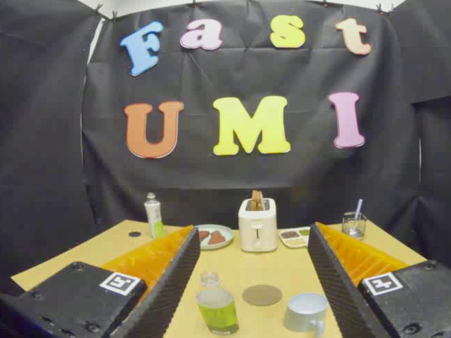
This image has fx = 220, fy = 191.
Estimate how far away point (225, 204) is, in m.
0.95
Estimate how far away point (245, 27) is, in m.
1.04
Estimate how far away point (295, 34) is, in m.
1.03
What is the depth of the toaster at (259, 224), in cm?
69.5
